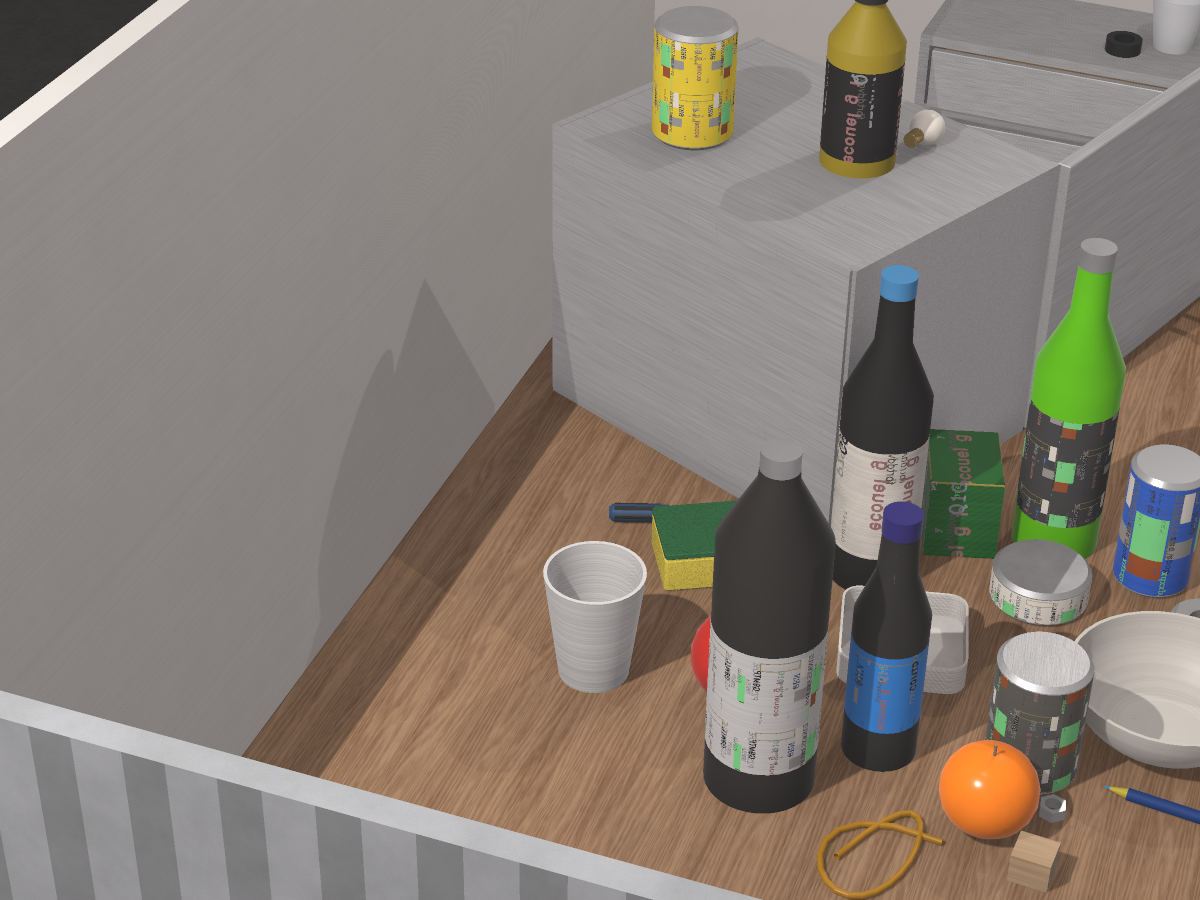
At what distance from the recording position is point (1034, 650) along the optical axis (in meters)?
1.775

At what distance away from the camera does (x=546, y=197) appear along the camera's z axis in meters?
2.407

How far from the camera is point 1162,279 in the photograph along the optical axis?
232.5 cm

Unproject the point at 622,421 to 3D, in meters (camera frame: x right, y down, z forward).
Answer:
(0.022, -0.027, 2.205)

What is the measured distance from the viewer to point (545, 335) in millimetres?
2500

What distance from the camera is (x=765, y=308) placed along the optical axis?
1991 mm

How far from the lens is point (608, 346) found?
2.175 metres

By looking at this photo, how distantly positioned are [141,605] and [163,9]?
1.456ft

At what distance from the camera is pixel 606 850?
1746 mm

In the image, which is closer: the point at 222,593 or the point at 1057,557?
the point at 222,593

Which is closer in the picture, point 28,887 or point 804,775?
point 28,887

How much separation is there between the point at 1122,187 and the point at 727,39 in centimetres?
41.9

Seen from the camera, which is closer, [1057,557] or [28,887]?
[28,887]

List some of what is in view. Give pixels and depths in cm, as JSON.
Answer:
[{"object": "can", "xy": [1159, 521], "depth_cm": 195.9}]

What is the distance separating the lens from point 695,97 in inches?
80.16

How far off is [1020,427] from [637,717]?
560mm

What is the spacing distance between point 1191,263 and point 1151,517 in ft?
1.640

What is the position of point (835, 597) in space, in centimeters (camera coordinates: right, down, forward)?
(20.4, 12.8, 200.3)
